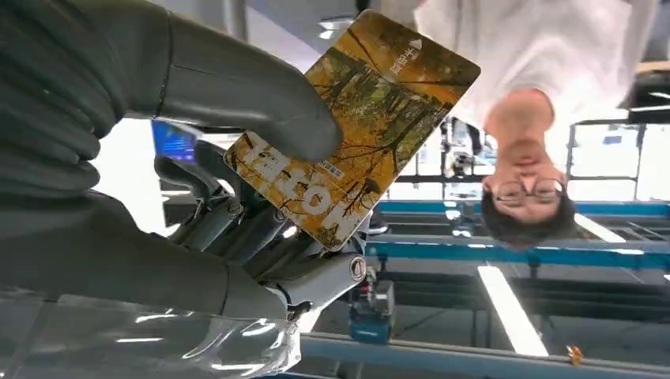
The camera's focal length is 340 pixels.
Prompt: the depth at the spot at pixel 332,30?
A. 361 cm
B. 576 cm
C. 142 cm
D. 226 cm
Response: A. 361 cm

